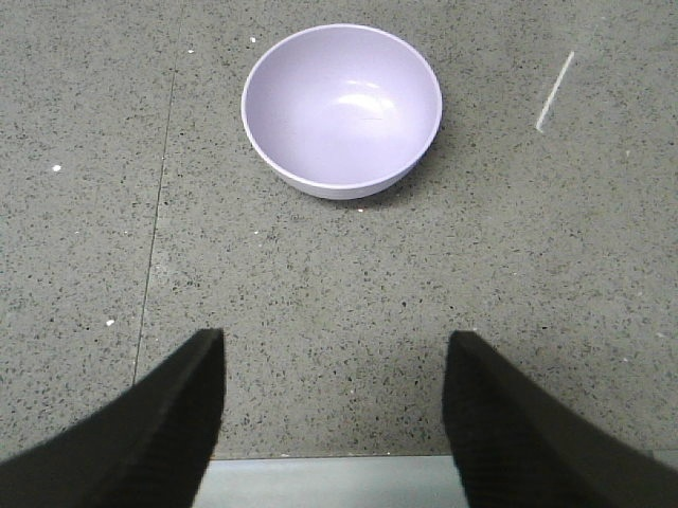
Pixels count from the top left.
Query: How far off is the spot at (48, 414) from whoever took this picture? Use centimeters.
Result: around 32.5 centimeters
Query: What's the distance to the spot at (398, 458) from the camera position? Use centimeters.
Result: around 31.1 centimeters
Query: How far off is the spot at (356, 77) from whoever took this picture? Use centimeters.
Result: around 39.3 centimeters
